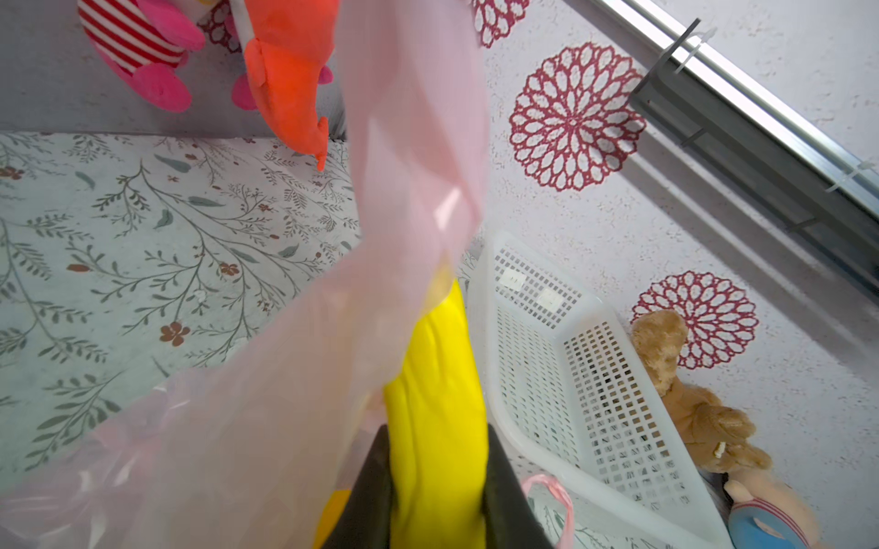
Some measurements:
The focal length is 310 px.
Where does the white basket seen at (x=578, y=416) sit laterally compared with the fingertips? I need it in cm. No need to be exact. -> 20 cm to the right
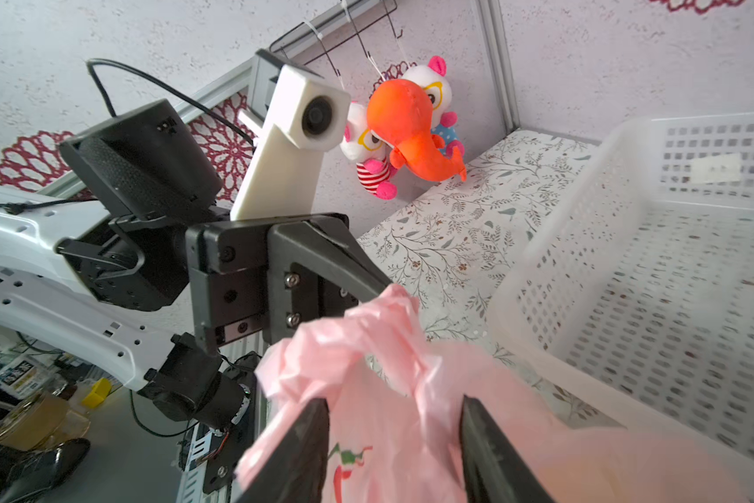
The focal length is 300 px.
Where does the white basket seen at (x=657, y=299) sit laterally compared with the fingertips? I need it in cm. No need to be exact. -> 28 cm to the right
